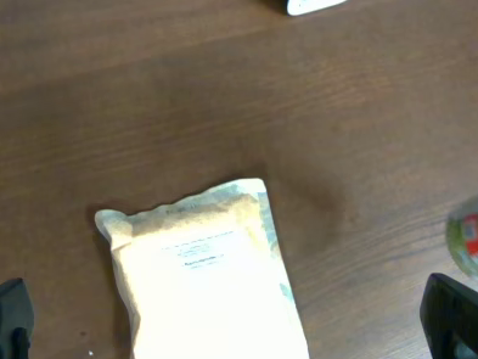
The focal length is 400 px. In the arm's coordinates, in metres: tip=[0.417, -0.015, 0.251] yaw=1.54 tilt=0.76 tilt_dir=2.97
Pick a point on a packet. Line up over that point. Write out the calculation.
Packet: pixel (200, 269)
Going straight down, the gripper lands at: (188, 284)
Gap right in the image ≈ 0.010 m
Gap up in the image ≈ 0.012 m
Image right, in the arm's axes = (cos(yaw), sin(yaw)) = (cos(1.54), sin(1.54)) = (0.031, 1.000)
Image up, in the arm's axes = (-sin(yaw), cos(yaw)) = (-1.000, 0.031)
Move = gap right × image right + gap up × image up = 0.010 × (0.031, 1.000) + 0.012 × (-1.000, 0.031) = (-0.012, 0.010) m
Goal = tip + move = (0.417, -0.015) + (-0.012, 0.010) = (0.405, -0.005) m
Distance to move = √((-0.012)² + 0.010²) = 0.016 m
Lined up before moving (within 0.02 m)? 0.016 < 0.02, so yes
